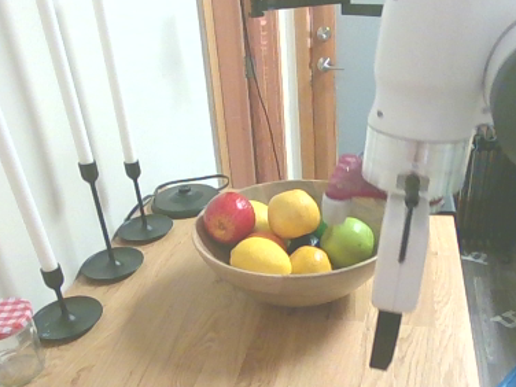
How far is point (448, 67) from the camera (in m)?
0.39
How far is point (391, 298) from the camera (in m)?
0.42
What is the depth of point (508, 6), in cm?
39.0
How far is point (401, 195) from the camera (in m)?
0.45
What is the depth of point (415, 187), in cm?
41.8
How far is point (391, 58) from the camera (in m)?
0.41
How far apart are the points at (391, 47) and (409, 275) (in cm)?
17.1
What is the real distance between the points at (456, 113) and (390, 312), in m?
0.17
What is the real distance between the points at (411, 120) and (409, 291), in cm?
13.2
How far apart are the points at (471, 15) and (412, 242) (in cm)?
16.4
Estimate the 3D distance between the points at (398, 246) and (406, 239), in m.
0.01
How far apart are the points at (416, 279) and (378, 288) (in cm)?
3.0
